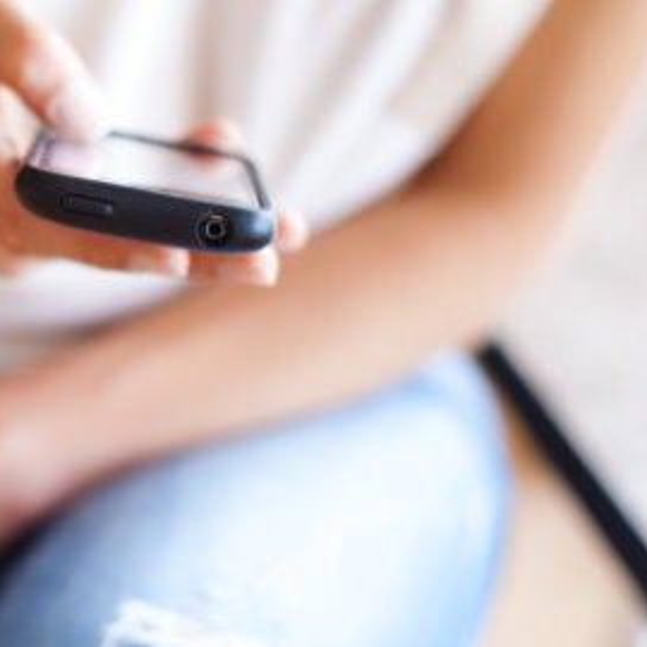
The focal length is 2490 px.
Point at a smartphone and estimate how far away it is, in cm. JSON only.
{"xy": [149, 192], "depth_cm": 58.0}
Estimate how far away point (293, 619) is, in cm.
63.6
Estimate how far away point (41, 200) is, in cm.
58.1
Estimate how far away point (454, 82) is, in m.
0.691
